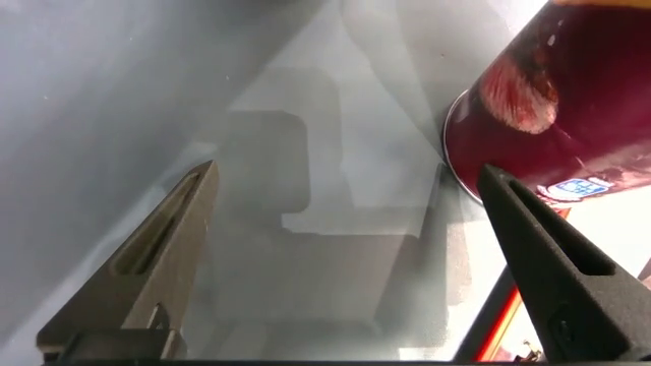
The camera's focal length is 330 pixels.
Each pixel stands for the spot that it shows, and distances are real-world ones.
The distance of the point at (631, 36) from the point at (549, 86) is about 2.1cm.
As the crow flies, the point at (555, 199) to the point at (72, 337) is 14.0cm.
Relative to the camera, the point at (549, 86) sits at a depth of 8.5cm.
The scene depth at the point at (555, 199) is 11.3cm.
